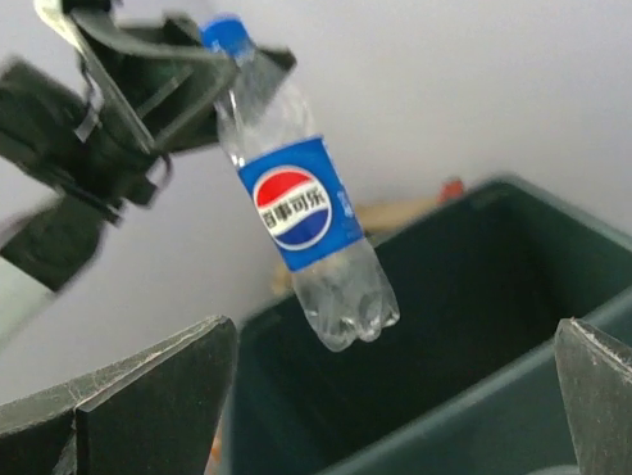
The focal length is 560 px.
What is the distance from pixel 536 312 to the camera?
1.875ft

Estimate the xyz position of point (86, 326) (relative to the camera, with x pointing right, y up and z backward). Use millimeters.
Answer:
(-342, -137, -913)

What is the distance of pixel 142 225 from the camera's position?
97.6cm

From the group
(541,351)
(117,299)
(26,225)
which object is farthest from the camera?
(117,299)

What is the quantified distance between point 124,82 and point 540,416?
1.105 ft

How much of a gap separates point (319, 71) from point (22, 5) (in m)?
0.444

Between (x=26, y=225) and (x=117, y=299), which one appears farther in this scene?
(x=117, y=299)

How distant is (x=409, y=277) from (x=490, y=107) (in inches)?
15.46

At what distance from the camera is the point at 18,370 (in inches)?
33.65

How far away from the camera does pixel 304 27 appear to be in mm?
981

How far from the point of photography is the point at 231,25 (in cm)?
38.9

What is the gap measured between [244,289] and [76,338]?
0.292m

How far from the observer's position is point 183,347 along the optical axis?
4.96 inches

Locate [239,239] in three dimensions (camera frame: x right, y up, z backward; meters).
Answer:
(-0.137, -0.005, -1.083)

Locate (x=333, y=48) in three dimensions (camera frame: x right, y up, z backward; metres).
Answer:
(0.035, 0.319, -0.964)

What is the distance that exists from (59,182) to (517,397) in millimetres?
367

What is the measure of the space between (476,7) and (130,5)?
1.895ft

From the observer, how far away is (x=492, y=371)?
59.3 cm

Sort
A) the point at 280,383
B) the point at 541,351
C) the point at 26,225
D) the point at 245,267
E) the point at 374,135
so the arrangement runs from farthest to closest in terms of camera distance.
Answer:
the point at 245,267, the point at 374,135, the point at 280,383, the point at 26,225, the point at 541,351

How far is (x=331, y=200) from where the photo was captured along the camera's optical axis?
37.0 cm

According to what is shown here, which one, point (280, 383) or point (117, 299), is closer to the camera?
point (280, 383)

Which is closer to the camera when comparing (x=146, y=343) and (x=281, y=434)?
(x=281, y=434)

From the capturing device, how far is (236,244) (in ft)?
3.542
